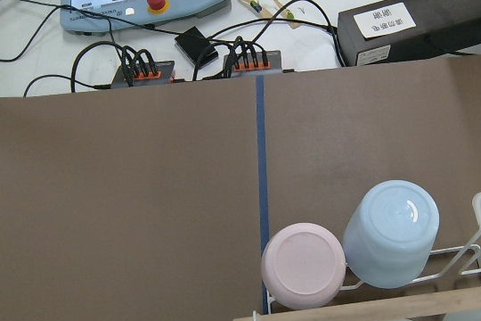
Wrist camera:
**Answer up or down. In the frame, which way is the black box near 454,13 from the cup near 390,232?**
up

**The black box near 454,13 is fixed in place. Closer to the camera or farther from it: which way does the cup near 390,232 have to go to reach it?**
farther

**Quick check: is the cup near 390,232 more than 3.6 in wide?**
no

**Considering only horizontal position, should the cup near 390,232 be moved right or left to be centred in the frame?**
left

